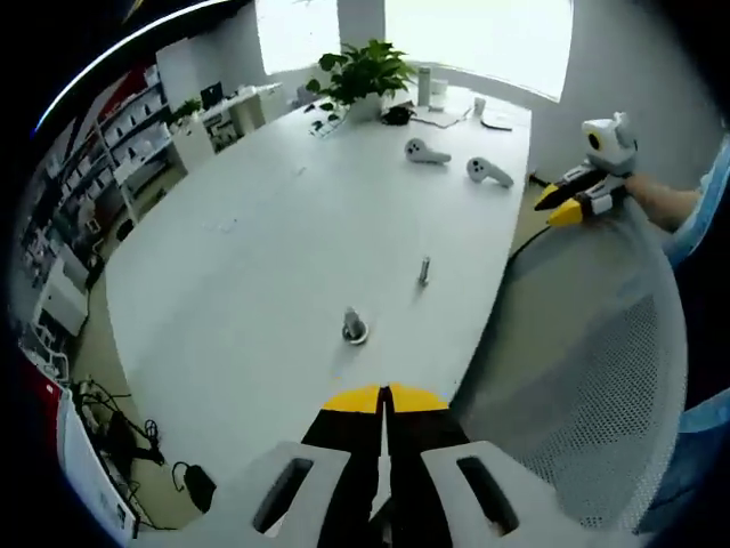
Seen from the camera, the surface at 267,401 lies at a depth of 289 millimetres.
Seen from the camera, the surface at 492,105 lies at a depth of 1115 millimetres.
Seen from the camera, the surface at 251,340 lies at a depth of 342 millimetres.
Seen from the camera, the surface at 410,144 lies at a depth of 606 millimetres.
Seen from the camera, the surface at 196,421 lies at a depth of 254 millimetres.
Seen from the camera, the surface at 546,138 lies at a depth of 1577 millimetres.
